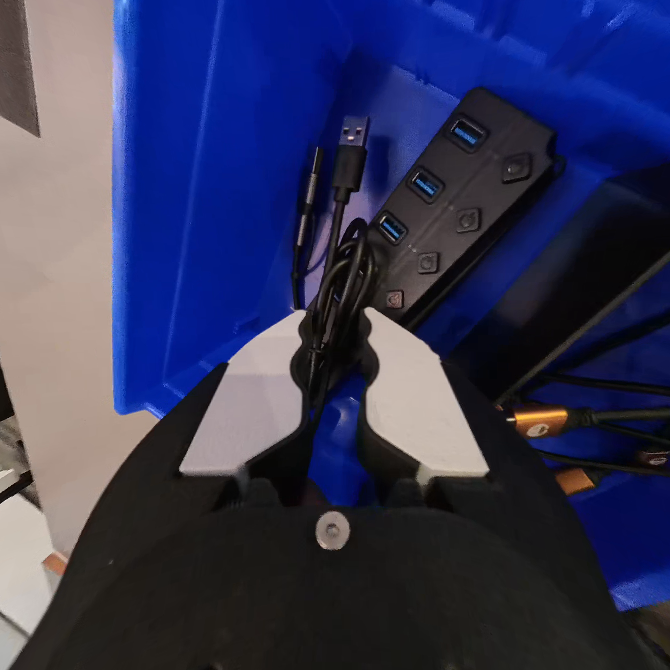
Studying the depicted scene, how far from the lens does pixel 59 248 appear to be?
0.908ft

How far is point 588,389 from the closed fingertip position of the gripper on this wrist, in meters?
0.149

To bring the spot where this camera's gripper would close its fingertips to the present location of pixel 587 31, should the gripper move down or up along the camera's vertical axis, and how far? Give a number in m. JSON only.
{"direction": "up", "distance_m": 0.061}

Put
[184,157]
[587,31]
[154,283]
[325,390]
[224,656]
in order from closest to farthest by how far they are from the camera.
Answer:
[224,656], [587,31], [184,157], [154,283], [325,390]

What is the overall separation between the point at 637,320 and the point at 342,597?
0.182 meters

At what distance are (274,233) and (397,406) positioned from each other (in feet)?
0.459

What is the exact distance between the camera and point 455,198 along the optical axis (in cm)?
11.6

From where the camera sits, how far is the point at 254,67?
10.1 centimetres

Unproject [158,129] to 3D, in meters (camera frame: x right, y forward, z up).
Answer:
(-0.056, 0.089, 0.065)

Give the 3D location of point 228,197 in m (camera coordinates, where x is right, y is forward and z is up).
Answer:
(-0.048, 0.127, 0.062)

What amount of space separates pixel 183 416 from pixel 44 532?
519.0 cm

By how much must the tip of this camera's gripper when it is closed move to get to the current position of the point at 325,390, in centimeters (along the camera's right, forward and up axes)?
(-0.6, 0.5, -4.0)

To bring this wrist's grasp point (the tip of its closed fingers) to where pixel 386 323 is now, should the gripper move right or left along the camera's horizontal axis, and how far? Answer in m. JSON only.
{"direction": "right", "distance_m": 0.020}

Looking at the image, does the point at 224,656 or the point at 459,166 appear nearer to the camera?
the point at 224,656

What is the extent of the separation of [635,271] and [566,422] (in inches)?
2.09

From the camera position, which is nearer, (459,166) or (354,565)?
(354,565)

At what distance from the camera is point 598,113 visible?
8.8cm

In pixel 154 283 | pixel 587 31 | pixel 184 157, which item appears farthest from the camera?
pixel 154 283

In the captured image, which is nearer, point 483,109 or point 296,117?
point 483,109

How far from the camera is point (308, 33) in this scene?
0.360ft

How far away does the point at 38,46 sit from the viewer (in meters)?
0.193

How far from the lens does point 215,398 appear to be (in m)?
0.080

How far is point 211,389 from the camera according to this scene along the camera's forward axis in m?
0.083

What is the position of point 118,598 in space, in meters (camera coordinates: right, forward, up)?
(-0.032, 0.042, -0.039)

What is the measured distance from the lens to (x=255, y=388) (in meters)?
0.083

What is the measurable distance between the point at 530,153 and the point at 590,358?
0.359 ft

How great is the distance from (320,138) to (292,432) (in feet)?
0.518
